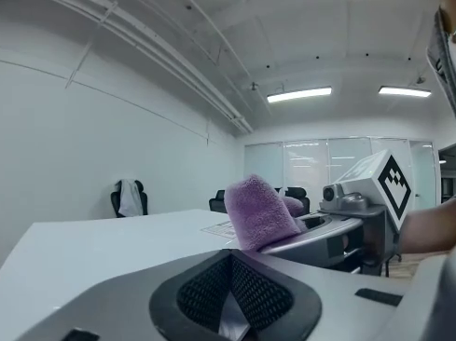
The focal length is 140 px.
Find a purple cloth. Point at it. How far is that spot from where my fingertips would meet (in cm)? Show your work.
Where the fingertips would meet: at (238, 245), depth ≈ 11.0 cm
Purple cloth: at (262, 221), depth ≈ 12.1 cm
Forward = object depth - fingertip depth = 12.1 - 11.0 = 1.1 cm
Right of the fingertips ≈ 2.2 cm
Down from the fingertips ≈ -1.7 cm
Total distance = √(forward² + right² + down²) = √(1.1² + 2.2² + (-1.7)²) = 3.0 cm
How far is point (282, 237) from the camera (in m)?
0.12
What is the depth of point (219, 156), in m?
3.39
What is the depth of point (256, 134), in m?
3.91
